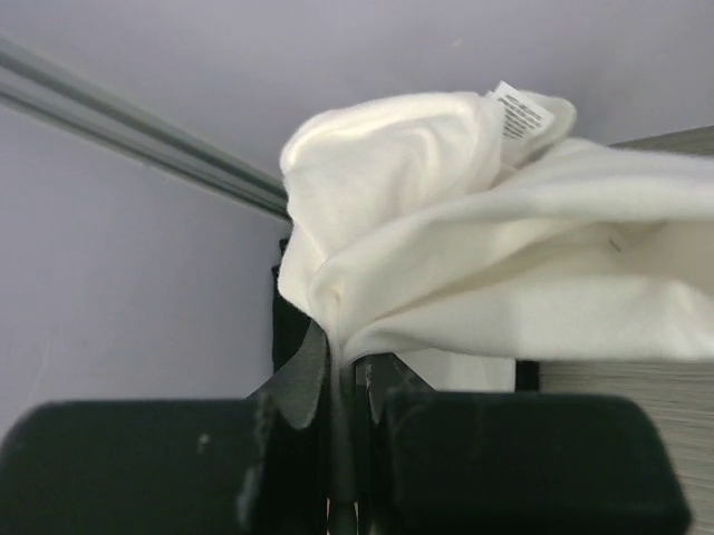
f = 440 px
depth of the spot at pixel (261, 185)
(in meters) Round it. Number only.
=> 0.45
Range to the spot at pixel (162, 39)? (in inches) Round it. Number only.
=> 10
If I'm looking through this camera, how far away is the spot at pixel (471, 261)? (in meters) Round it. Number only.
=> 0.14
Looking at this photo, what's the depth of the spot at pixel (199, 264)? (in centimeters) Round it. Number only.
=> 41
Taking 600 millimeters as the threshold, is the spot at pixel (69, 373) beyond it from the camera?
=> nope
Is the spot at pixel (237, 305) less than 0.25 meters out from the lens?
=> nope
